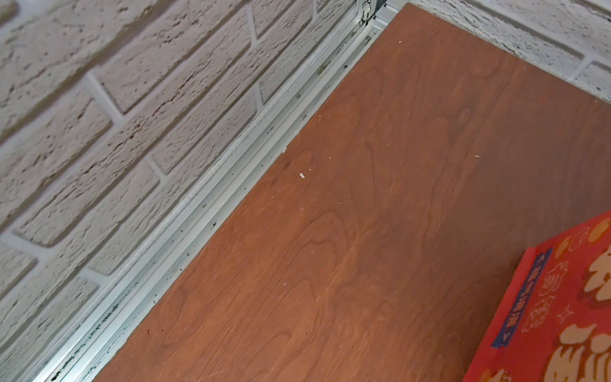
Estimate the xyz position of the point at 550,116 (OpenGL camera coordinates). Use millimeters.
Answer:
(297, 83, -410)

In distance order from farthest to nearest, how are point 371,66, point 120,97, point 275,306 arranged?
point 371,66 > point 275,306 > point 120,97

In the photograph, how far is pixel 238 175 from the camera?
15.89 inches

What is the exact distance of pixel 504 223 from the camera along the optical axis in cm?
35.4

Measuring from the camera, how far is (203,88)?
340mm

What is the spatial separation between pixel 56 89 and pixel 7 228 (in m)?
0.101

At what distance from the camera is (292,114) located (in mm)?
433

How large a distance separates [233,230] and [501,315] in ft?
0.892

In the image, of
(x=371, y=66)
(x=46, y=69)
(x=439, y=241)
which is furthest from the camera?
(x=371, y=66)

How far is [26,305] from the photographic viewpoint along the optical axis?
0.937 ft

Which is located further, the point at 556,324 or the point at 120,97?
the point at 120,97

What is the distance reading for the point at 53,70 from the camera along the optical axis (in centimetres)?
21.8

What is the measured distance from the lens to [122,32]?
0.244 m

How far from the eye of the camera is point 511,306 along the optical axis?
0.292 meters

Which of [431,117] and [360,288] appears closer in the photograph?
[360,288]

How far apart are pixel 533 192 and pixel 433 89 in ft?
0.534

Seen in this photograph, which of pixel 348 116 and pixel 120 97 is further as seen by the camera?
pixel 348 116

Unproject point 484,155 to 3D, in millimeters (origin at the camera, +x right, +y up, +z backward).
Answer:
(207, 37, -389)

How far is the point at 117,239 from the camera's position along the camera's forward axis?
1.130 ft

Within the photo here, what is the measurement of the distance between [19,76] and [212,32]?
156 millimetres

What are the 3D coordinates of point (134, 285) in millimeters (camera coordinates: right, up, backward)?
(-188, -99, -363)

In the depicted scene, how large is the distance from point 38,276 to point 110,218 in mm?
72

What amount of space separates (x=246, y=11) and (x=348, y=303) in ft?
0.927
